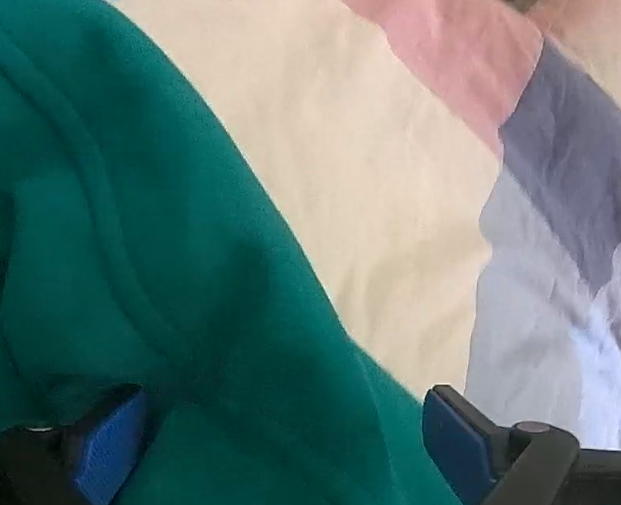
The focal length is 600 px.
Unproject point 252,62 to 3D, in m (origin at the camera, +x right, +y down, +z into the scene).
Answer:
(-0.026, -0.087, 0.272)

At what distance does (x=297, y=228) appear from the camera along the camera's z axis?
0.256 metres

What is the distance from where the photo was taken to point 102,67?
0.125 metres

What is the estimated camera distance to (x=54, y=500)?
7.6cm

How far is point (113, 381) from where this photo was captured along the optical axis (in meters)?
0.135

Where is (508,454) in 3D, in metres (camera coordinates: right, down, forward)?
(0.035, 0.036, 0.102)

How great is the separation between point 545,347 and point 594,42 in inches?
13.85

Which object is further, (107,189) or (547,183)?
(547,183)

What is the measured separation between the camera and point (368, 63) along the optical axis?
0.333 m

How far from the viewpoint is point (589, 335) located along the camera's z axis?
17.92 inches

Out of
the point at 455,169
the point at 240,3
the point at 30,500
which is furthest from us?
the point at 455,169

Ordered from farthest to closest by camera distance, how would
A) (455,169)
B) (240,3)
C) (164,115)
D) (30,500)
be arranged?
(455,169) > (240,3) > (164,115) > (30,500)

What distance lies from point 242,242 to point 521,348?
0.277 meters

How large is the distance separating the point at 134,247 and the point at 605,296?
0.449m

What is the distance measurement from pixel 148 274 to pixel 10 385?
2.07 inches

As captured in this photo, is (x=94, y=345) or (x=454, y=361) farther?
(x=454, y=361)

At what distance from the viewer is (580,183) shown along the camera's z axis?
1.456ft

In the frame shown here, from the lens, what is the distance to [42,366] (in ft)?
0.446

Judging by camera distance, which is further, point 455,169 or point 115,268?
point 455,169

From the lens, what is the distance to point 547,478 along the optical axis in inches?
3.24

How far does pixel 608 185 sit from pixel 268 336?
1.362 ft

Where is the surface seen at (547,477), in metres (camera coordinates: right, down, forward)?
(0.036, 0.033, 0.083)

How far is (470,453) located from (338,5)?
28.7 cm
